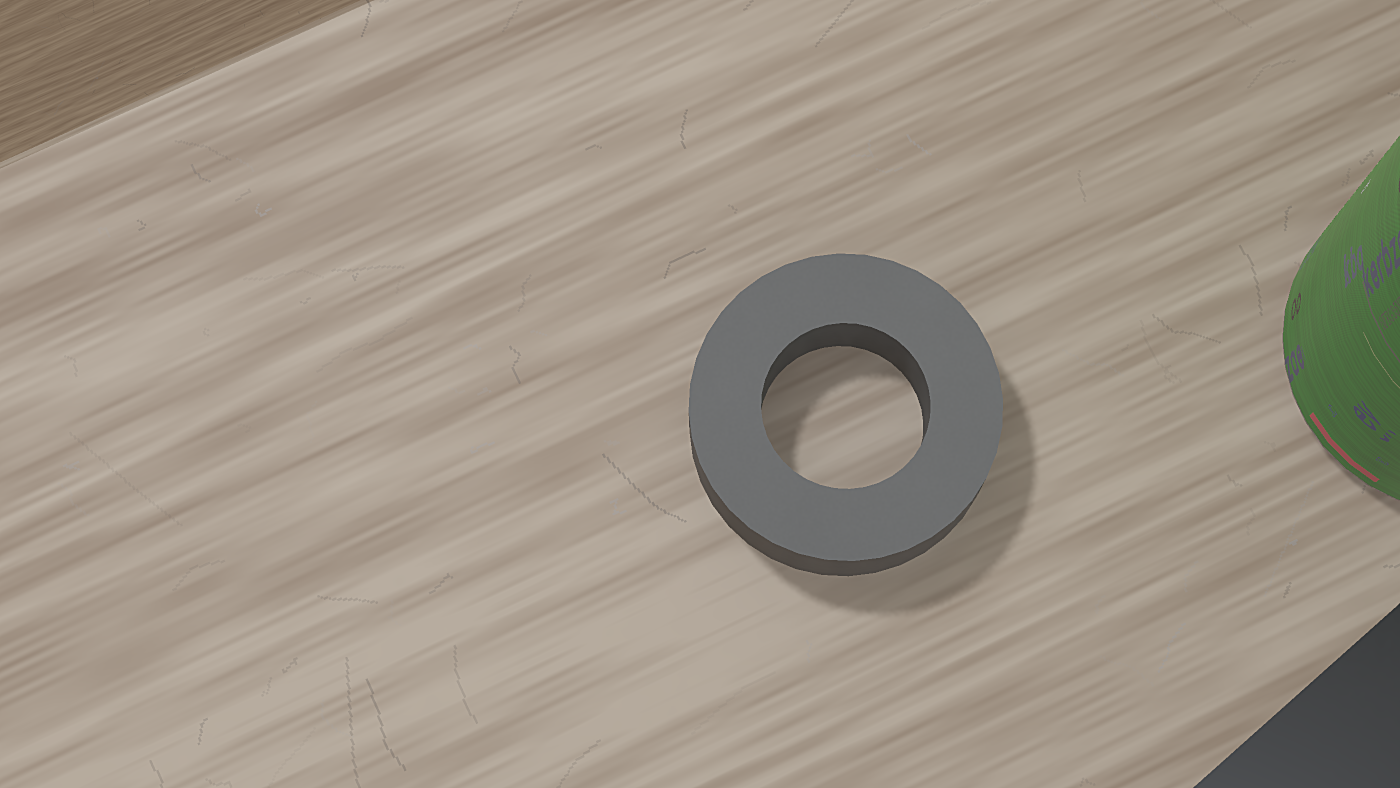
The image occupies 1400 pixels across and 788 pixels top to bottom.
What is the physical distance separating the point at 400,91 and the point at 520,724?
12.9 centimetres

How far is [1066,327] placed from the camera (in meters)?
0.545

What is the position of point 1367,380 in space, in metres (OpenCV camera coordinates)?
(0.118, -0.002, 0.490)

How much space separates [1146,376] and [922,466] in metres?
0.054

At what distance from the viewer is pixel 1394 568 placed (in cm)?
53.4

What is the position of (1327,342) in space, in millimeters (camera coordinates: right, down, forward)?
(114, -9, 504)

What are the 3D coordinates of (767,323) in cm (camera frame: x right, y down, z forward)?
(1.3, -1.3, 52.6)

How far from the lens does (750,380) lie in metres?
0.523

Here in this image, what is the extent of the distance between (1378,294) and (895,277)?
0.099 meters

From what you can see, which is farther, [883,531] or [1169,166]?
[1169,166]

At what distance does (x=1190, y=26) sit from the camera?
1.830ft

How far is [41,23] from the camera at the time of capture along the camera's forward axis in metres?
1.370

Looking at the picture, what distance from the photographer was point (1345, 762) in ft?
1.726

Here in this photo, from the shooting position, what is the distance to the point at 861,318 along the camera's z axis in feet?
1.725

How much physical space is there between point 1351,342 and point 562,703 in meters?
0.162

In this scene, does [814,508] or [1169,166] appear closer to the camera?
[814,508]

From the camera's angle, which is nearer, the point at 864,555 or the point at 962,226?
the point at 864,555

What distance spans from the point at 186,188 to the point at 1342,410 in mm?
229

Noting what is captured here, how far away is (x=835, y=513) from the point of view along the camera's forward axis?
518 millimetres

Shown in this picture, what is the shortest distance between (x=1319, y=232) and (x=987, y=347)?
0.250ft

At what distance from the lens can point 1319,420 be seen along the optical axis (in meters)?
0.527
